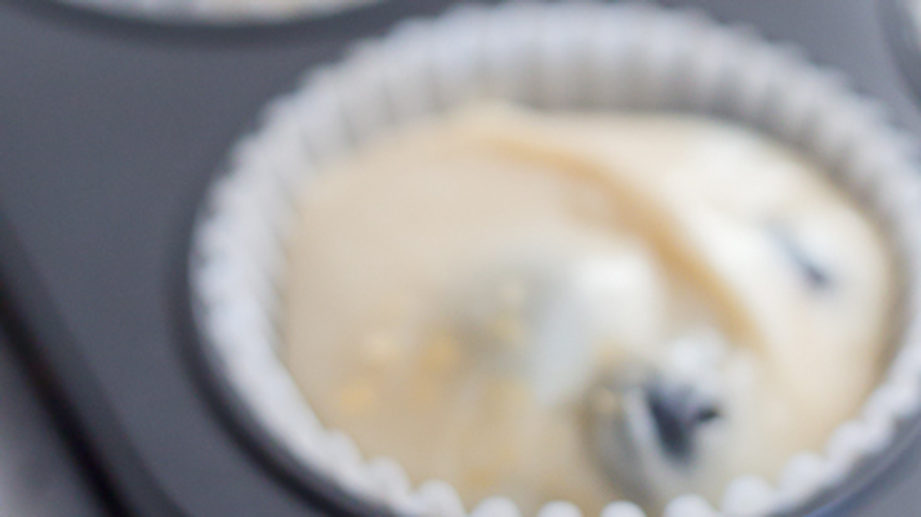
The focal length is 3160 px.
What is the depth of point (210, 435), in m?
0.267
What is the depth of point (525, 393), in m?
0.275
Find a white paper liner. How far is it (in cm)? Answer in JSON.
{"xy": [565, 81], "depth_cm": 31.2}
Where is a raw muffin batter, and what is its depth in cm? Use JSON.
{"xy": [582, 305], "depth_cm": 28.0}
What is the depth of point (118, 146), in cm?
29.2
